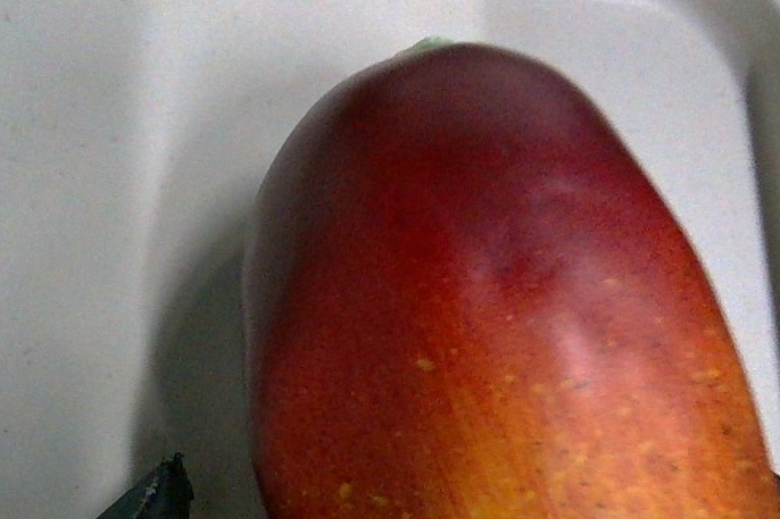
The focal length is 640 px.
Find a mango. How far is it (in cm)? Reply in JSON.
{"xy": [515, 389], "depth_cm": 5.9}
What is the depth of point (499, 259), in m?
0.062
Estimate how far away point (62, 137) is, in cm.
11.2
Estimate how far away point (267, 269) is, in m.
0.076
